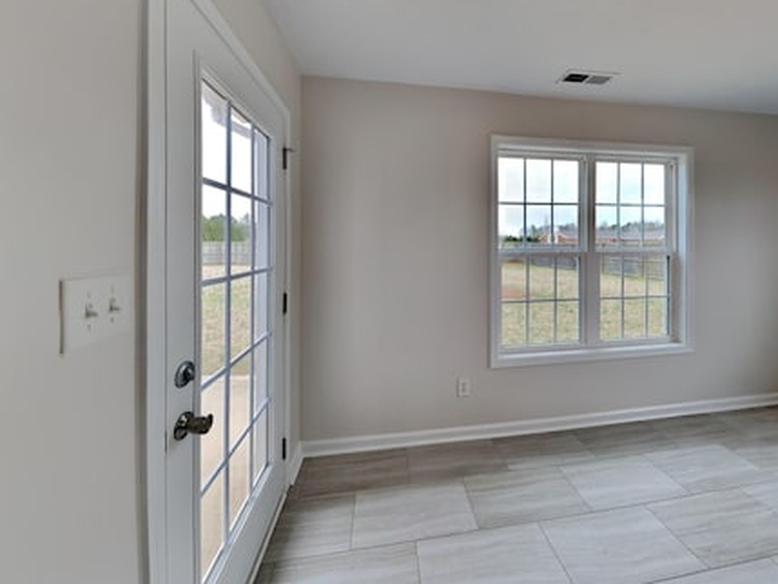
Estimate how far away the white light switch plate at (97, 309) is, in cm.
75.1
